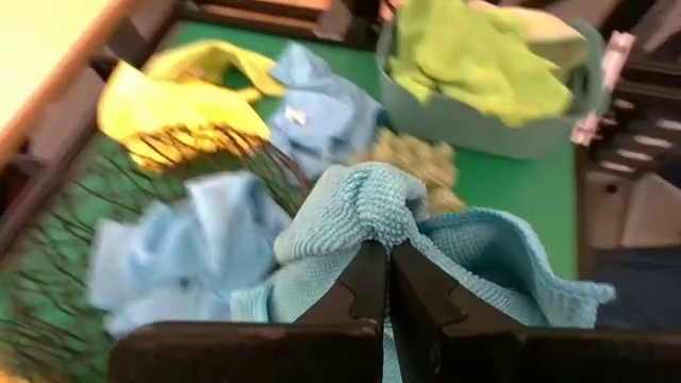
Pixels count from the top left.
**What distance separates pixel x=376, y=137 from the camera, in inches? No need to be exact. Answer in JSON.**
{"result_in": 20}

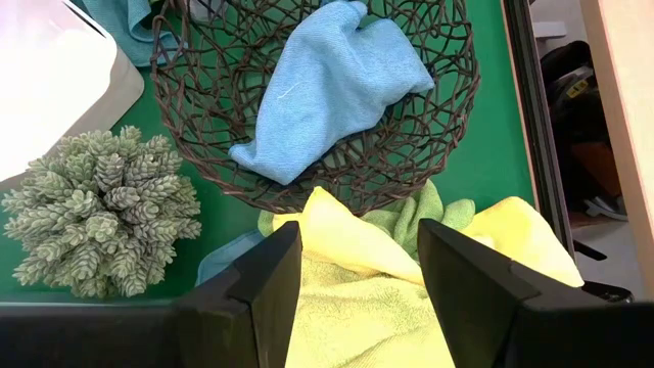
**What distance separates pixel x=29, y=200 from the camera, in inches? No need to be exact. Answer in JSON.**
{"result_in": 10}

